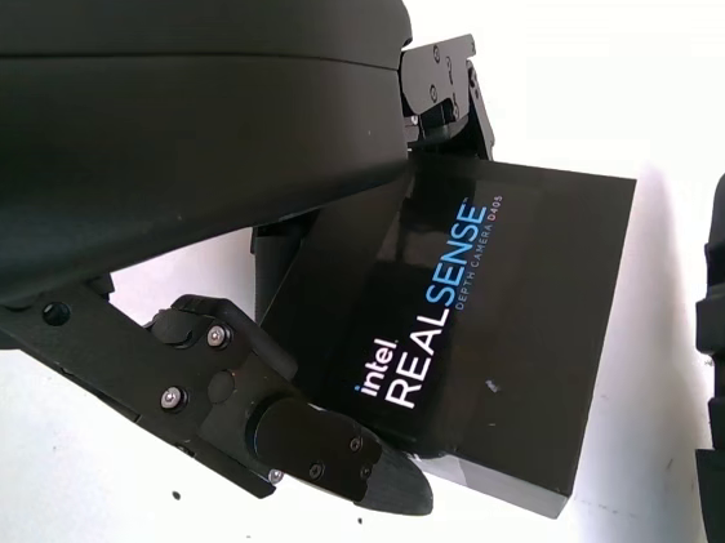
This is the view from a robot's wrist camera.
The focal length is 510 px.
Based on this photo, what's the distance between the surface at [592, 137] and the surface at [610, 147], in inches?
0.4 in
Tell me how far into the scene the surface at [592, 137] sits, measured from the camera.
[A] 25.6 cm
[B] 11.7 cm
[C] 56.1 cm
[A] 25.6 cm
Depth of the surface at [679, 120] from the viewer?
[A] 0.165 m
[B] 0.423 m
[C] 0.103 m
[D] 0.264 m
[D] 0.264 m
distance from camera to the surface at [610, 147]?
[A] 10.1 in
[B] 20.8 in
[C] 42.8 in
[A] 10.1 in
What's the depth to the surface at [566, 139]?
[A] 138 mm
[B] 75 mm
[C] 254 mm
[C] 254 mm
